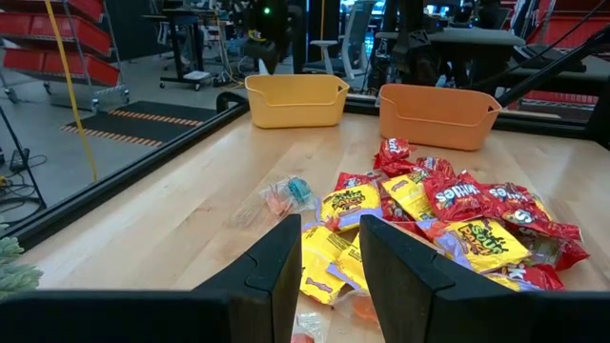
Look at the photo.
Right now, the green plant at (x=20, y=275) is 186 mm from the gripper tips.
To line up with the red sweet at (x=462, y=201), the gripper must shift right.
Distance from the claw tips to the candy at (x=322, y=244) is estimated at 194 mm.
The remaining forward travel before the fingers are even with the red sweet at (x=462, y=201) is 188 mm.
